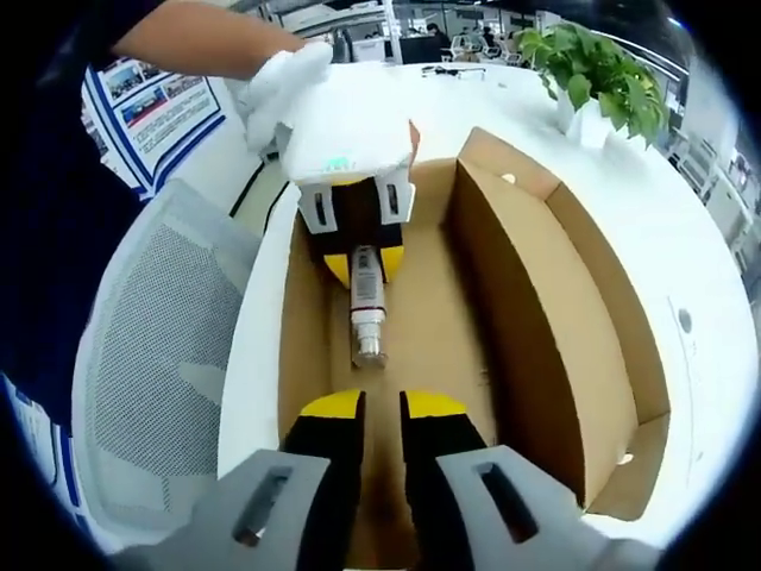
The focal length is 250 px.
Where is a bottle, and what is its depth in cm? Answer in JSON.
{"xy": [369, 308], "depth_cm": 20.3}
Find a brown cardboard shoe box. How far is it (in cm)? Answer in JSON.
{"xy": [516, 318], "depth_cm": 15.3}
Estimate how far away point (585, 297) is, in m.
0.156
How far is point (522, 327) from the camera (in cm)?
14.6
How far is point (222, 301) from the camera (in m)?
0.290
